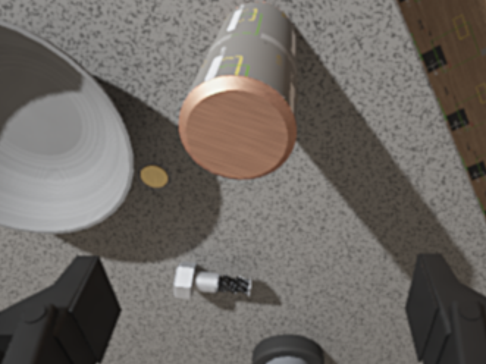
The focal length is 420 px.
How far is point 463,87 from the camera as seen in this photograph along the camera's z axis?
3.118 feet

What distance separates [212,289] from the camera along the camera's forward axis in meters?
0.42

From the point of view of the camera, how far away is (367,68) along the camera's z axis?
296mm

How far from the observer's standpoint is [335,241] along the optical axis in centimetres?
40.0

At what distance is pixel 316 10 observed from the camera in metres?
0.28

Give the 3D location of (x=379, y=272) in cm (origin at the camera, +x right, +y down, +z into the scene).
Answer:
(14.3, 9.4, 42.0)

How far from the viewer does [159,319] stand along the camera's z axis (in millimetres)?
500

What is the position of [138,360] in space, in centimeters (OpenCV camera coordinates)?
(-13.0, 22.9, 55.6)

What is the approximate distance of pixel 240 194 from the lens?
0.38m

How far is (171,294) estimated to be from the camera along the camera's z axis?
1.544ft

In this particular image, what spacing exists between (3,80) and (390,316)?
430 millimetres

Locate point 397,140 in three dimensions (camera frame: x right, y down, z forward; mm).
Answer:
(126, -34, 328)

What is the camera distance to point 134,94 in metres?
0.33
